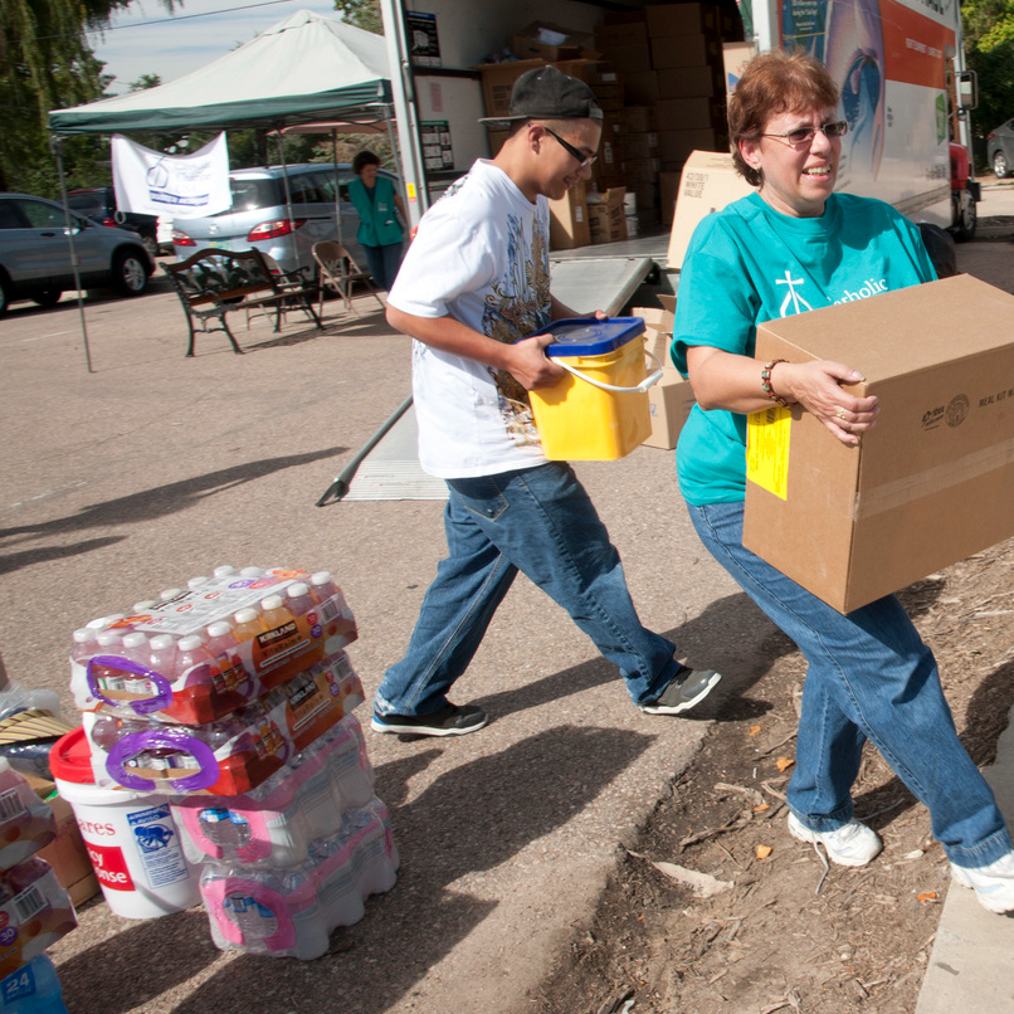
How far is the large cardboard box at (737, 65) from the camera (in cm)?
743.8
